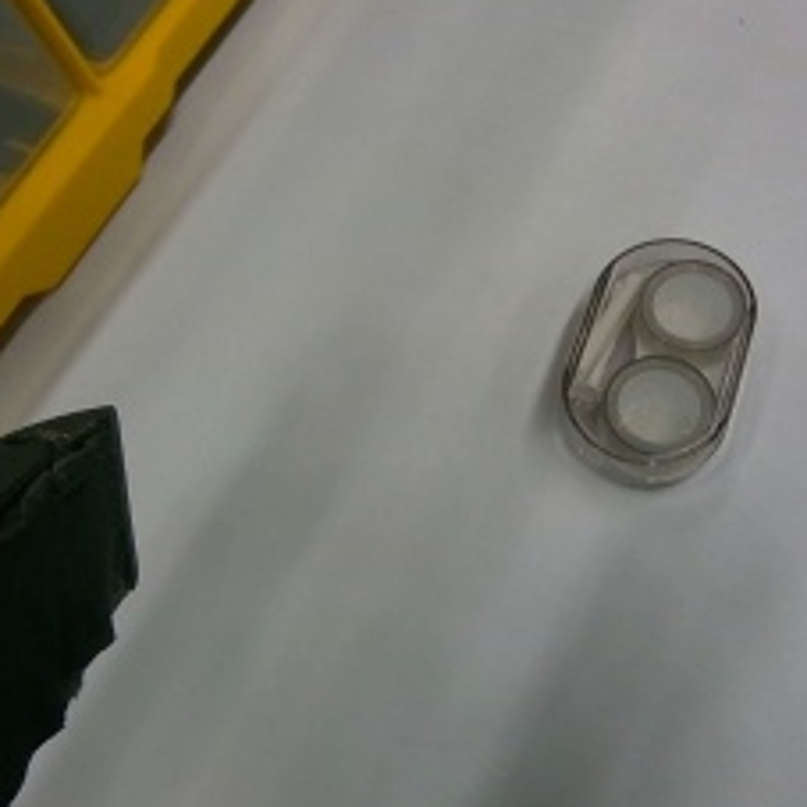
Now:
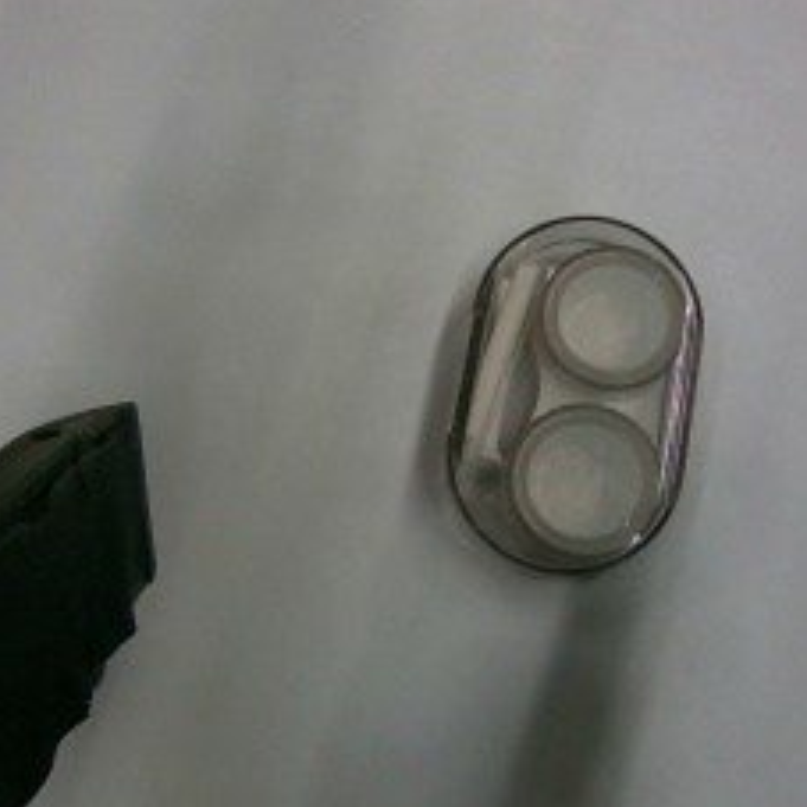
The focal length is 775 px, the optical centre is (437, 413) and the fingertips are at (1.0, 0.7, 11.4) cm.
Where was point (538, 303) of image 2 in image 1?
[639, 296]
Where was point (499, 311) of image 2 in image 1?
[611, 298]
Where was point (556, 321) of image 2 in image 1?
[651, 306]
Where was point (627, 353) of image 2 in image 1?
[701, 329]
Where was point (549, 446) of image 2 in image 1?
[637, 381]
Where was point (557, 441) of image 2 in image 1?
[643, 379]
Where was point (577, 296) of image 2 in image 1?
[667, 291]
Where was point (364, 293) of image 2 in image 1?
[517, 290]
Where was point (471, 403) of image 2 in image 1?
[584, 348]
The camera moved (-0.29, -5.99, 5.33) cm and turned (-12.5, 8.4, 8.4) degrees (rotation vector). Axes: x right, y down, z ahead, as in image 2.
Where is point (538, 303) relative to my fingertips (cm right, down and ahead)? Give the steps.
Same point in image 1: (639, 296)
Lens distortion: small
With the camera's turn undone = (639, 296) rotated by (12.5, -8.4, -8.4) degrees = (498, 98)
Disparity in y = 98 − 303 = -205 px
Pixels from centre = 98 − 413 = -315 px
Depth = (focal length × move down − pixels from centre × move ahead) / disparity = (775 × (-5.99) − (-315) × 5.33) / (-205) = (-4642.25 − (-1678.95)) / (-205) = -2963.3 / (-205) = 14.5 cm
Right of the camera = (x − centre x) × depth / focal length = (538 − 437) × 14.5 / 775 = 1.9 cm
Down from the camera = (y − centre y) × depth / focal length = (303 − 413) × 14.5 / 775 = -2.1 cm
Offset = (right, down, depth) − fingertips = (1.9, -2.1, 14.5) − (1.0, 0.7, 11.4) = (0.9, -2.8, 3.1) cm
Would the fingertips close on that exact spot? no
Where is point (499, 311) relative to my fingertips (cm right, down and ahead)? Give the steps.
Same point in image 1: (611, 298)
Lens distortion: small
With the camera's turn undone = (611, 298) rotated by (12.5, -8.4, -8.4) degrees = (470, 104)
Disparity in y = 104 − 311 = -207 px
Pixels from centre = 104 − 413 = -309 px
Depth = (focal length × move down − pixels from centre × move ahead) / disparity = (775 × (-5.99) − (-309) × 5.33) / (-207) = (-4642.25 − (-1646.97)) / (-207) = -2995.28 / (-207) = 14.5 cm
Right of the camera = (x − centre x) × depth / focal length = (499 − 437) × 14.5 / 775 = 1.2 cm
Down from the camera = (y − centre y) × depth / focal length = (311 − 413) × 14.5 / 775 = -1.9 cm
Offset = (right, down, depth) − fingertips = (1.2, -1.9, 14.5) − (1.0, 0.7, 11.4) = (0.2, -2.6, 3.1) cm
Would the fingertips close on that exact spot? no
